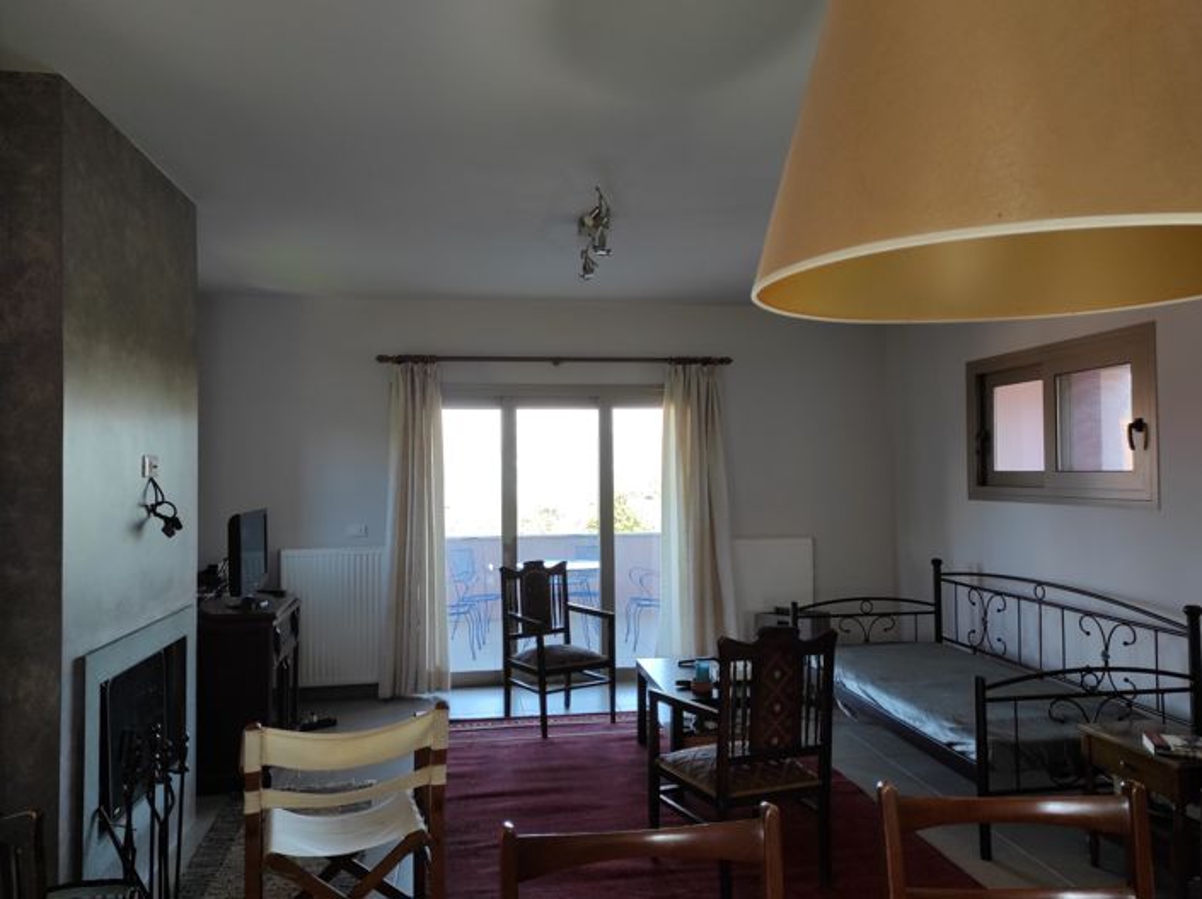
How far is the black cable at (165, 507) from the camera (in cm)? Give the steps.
Opposite edges: (146, 480), (181, 530)
Real span ≈ 23.8 cm
Span in pixels = √((181 - 146)² + (530 - 480)²) = 61 px
Focal length ≈ 870 px
Depth = focal length × real span / span in pixels = 870 × 23.8 / 61 = 339.4 cm
